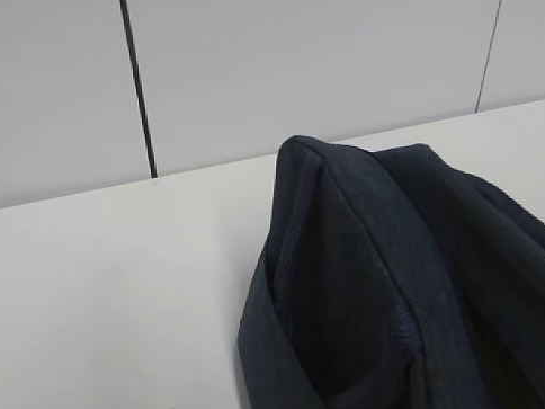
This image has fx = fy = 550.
the spot at (287,223) camera depth: 29 cm
real distance the spot at (318,58) to the spot at (104,181): 24 cm
the spot at (235,234) depth from viewpoint: 51 cm
